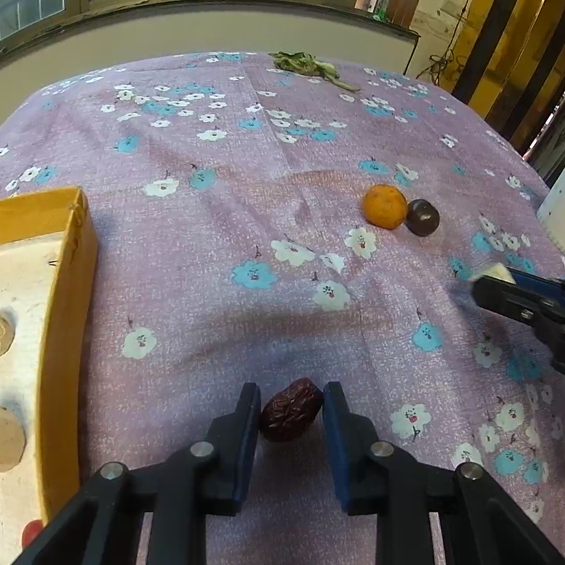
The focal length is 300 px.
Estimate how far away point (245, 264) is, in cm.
16.9
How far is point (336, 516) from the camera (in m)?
0.113
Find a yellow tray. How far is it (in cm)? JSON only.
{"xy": [73, 289], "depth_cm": 11.9}
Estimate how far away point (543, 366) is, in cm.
17.4
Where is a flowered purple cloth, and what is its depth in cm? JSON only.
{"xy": [245, 181], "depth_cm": 20.2}
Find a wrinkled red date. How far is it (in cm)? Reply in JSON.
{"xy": [293, 410], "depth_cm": 11.3}
